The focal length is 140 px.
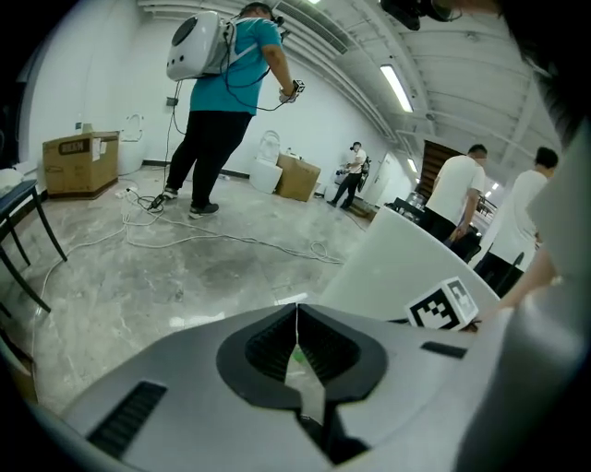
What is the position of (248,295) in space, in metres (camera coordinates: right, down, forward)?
(-0.215, 0.277, 0.605)

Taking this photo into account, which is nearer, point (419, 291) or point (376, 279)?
point (419, 291)

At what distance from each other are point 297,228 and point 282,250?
0.491 meters

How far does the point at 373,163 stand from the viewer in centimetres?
390.3

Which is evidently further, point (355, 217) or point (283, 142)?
point (355, 217)

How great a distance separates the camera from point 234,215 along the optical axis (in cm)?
118.0

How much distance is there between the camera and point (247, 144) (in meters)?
2.154

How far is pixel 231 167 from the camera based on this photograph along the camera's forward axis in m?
2.266

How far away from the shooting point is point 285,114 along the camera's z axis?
2.106 meters

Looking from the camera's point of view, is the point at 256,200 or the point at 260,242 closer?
the point at 260,242

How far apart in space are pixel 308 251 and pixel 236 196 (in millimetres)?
1103

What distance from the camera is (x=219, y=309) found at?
19.42 inches

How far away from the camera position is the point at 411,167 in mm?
4594

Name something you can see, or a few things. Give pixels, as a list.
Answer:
- backpack (195,48)

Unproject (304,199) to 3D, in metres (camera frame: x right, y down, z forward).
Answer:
(0.164, -0.664, 2.492)

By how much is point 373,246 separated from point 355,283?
0.168 metres

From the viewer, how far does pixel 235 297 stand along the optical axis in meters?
0.569

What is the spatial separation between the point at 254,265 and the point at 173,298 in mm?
443
